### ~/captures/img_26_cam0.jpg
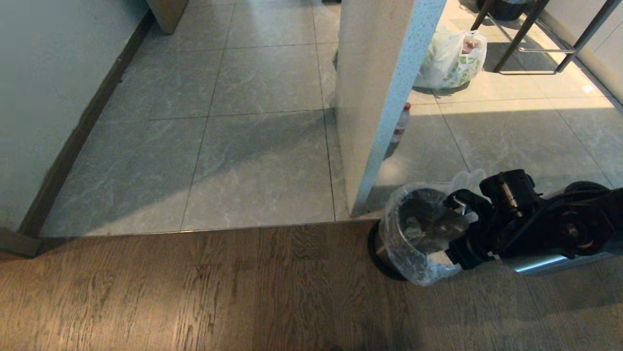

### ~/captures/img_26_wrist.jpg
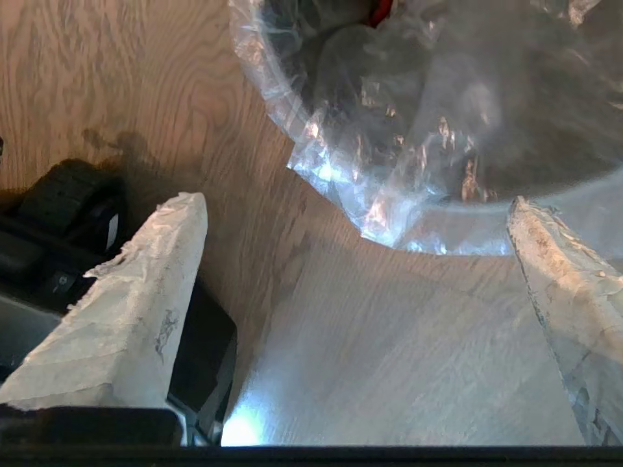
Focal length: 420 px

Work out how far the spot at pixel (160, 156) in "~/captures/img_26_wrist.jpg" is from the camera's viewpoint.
0.531 m.
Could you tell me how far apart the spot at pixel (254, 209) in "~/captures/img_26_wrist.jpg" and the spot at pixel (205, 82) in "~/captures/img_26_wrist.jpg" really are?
0.164 m.
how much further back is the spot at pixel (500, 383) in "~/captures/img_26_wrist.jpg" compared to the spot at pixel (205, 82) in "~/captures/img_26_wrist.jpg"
0.152 m.
